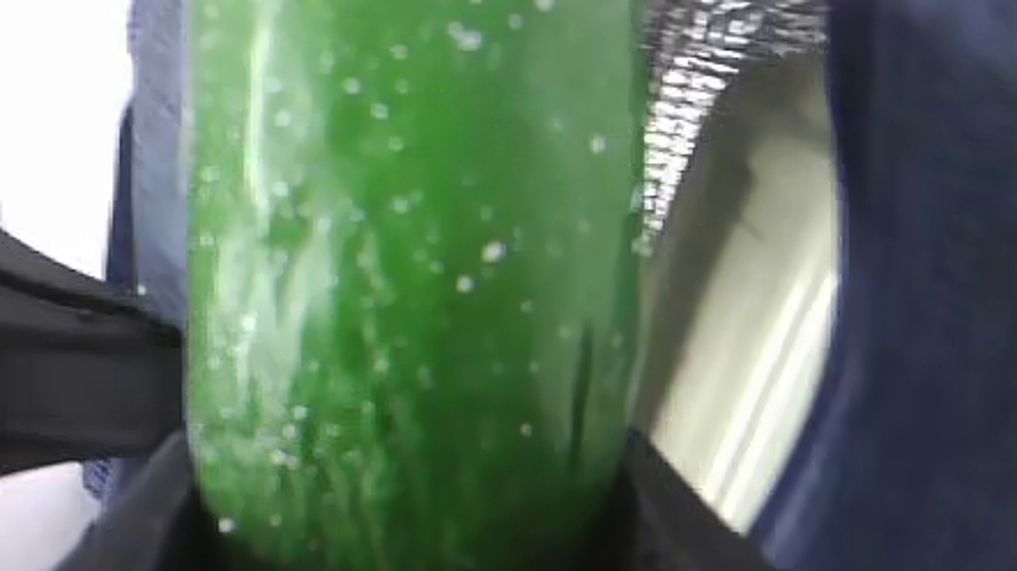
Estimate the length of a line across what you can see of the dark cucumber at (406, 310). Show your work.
True size ~ 3.6 cm
Edge pixels: (189, 310), (636, 310)
Apparent size = 636 - 189 = 447 px
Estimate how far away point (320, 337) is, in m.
0.08
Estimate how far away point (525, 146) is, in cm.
7.9
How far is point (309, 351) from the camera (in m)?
0.08
